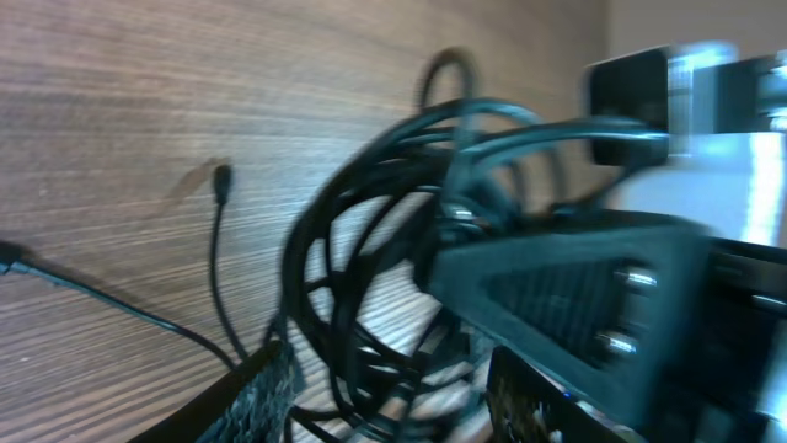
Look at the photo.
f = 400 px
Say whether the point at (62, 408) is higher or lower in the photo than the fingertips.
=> lower
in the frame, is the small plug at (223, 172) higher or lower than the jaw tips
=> higher
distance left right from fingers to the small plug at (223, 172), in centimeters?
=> 8.9 cm to the left
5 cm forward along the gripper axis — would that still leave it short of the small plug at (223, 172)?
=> yes
